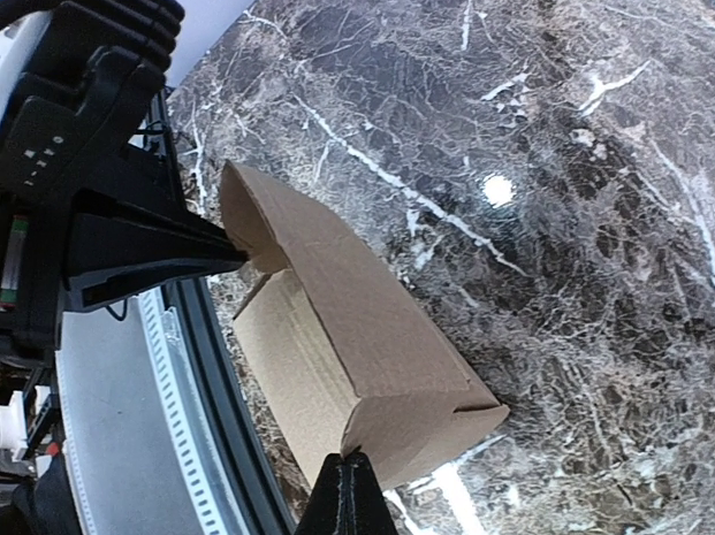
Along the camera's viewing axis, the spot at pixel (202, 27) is fifty-one centimetres out.
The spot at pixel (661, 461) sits fifteen centimetres from the camera.
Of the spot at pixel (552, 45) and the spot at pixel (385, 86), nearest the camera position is the spot at pixel (552, 45).
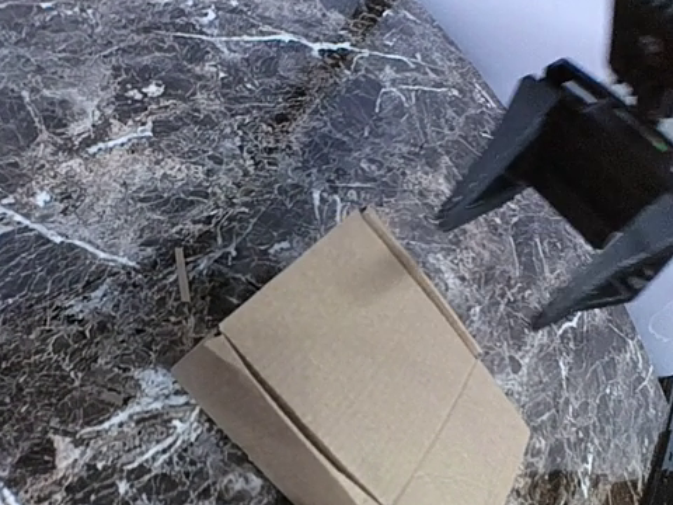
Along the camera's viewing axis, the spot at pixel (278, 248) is twenty-eight centimetres out.
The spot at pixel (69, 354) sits nineteen centimetres from the camera.
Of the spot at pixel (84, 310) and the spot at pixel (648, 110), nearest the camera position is the spot at pixel (648, 110).
